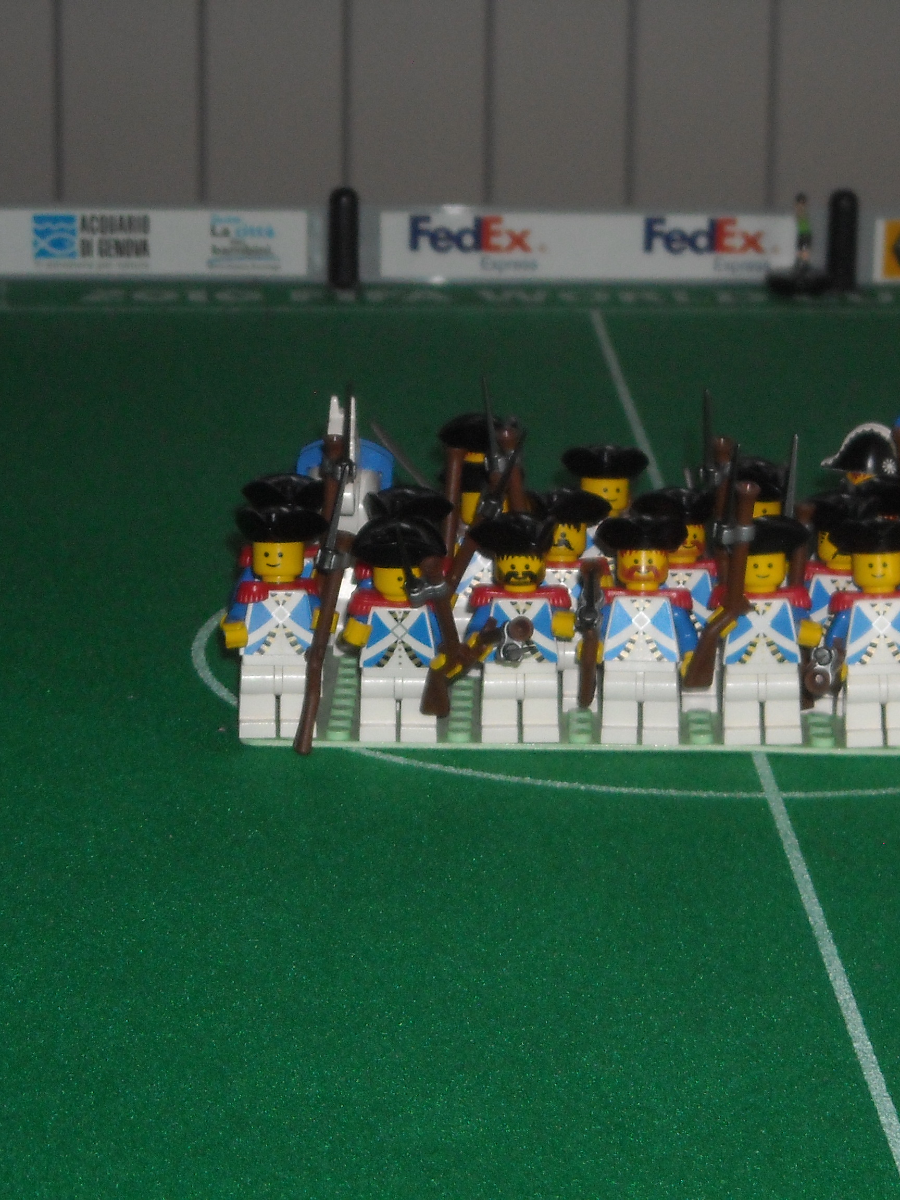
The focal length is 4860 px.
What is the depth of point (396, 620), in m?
0.947
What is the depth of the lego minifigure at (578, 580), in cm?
97.8
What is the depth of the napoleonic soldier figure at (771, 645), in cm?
95.7
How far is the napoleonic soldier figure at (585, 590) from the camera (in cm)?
97.8
